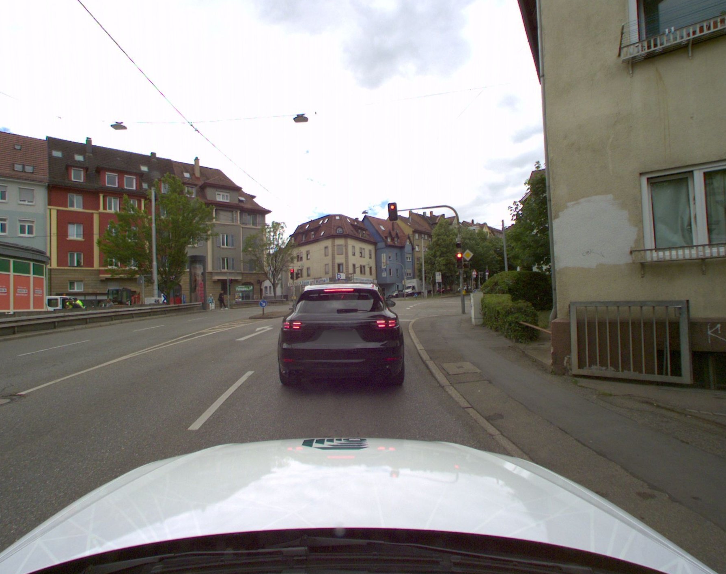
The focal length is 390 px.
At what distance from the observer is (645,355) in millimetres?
6002

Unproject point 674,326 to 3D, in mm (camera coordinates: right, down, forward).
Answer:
(4257, 537, 5850)

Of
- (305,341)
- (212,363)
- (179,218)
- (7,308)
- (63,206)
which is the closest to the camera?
(305,341)

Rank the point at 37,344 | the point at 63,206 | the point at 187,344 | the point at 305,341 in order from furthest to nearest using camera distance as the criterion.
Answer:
1. the point at 63,206
2. the point at 37,344
3. the point at 187,344
4. the point at 305,341

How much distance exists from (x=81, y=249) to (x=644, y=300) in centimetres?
5107

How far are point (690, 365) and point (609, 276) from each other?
1.60 m

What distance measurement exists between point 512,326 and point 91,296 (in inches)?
1886

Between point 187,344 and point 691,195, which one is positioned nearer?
point 691,195

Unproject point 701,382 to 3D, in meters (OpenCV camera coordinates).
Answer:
(4.67, 1.31, 5.94)

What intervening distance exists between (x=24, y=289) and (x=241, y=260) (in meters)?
35.5

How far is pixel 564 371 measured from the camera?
6.44 meters

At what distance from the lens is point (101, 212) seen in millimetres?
42776

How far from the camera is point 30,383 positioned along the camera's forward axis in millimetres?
6380

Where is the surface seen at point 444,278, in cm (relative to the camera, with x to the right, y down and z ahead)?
(1288, -136, 6617)

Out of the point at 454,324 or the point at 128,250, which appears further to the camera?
the point at 128,250

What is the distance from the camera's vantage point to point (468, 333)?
37.4ft

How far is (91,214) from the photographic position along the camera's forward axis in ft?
140

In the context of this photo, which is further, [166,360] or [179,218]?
[179,218]

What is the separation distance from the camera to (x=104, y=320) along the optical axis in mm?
19042

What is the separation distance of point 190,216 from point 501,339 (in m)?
24.5

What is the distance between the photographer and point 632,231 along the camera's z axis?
6.18m

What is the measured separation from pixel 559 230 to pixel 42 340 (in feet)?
50.6

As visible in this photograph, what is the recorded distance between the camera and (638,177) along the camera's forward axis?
6177 mm
